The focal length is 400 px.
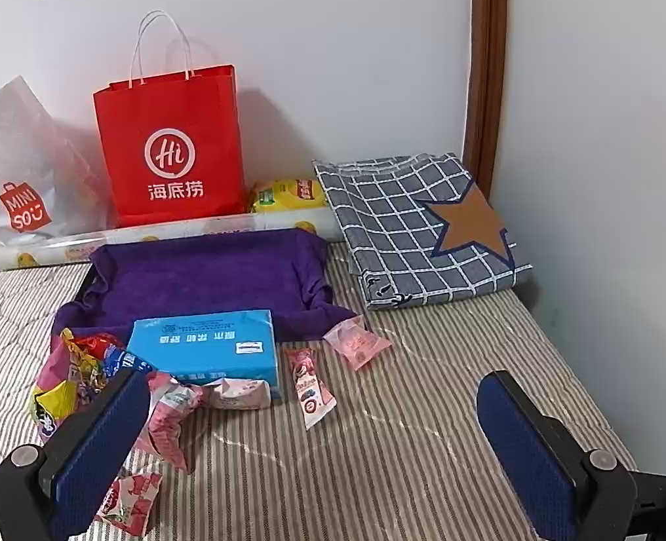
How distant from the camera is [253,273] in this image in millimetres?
574

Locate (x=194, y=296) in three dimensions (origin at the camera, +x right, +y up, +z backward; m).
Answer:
(-0.189, -0.036, -0.531)

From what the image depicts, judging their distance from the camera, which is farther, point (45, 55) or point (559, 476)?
point (45, 55)

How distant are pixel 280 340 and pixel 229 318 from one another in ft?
0.260

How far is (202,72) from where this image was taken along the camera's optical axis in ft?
1.961

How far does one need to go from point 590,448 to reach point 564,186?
1.341 feet

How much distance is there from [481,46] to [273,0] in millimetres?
395

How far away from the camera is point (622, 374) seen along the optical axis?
46.4cm

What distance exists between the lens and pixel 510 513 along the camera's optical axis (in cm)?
29.1

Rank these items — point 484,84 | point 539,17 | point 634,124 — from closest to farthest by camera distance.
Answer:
point 634,124
point 539,17
point 484,84

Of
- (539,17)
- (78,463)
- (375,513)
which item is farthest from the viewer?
(539,17)

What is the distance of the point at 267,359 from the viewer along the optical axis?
14.68 inches

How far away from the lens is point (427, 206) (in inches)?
25.70

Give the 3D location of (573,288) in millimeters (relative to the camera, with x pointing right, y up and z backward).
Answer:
(392, -32, -575)

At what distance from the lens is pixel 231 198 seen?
2.104ft

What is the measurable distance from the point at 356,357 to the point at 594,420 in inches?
11.35

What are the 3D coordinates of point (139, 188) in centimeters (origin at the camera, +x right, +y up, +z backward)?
(-31.9, 13.5, -60.6)

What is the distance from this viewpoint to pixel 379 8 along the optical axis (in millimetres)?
615

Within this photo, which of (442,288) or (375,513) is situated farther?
(442,288)

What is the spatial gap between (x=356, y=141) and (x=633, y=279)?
54.7 centimetres

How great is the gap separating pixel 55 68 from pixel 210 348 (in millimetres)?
617

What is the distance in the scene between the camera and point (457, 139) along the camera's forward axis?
787 mm
